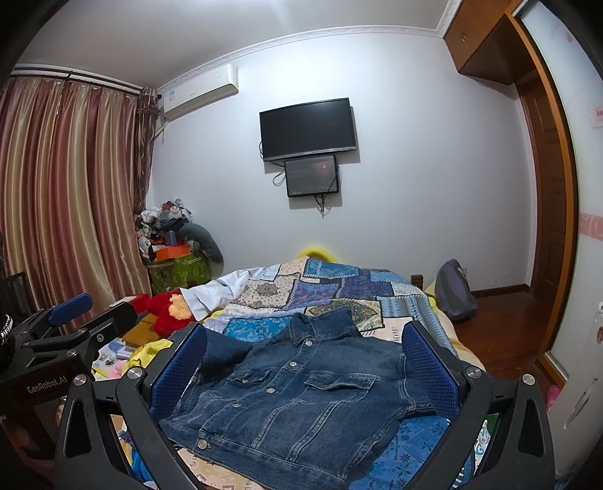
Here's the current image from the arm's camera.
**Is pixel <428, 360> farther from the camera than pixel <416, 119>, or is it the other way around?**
pixel <416, 119>

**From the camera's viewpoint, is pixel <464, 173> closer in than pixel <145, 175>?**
Yes.

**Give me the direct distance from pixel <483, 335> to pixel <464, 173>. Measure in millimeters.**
1267

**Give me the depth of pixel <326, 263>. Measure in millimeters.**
1153

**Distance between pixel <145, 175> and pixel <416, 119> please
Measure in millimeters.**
2628

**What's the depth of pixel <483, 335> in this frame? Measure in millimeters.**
1195

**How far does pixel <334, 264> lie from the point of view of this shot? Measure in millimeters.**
1145

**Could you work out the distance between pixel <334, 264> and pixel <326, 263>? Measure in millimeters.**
40

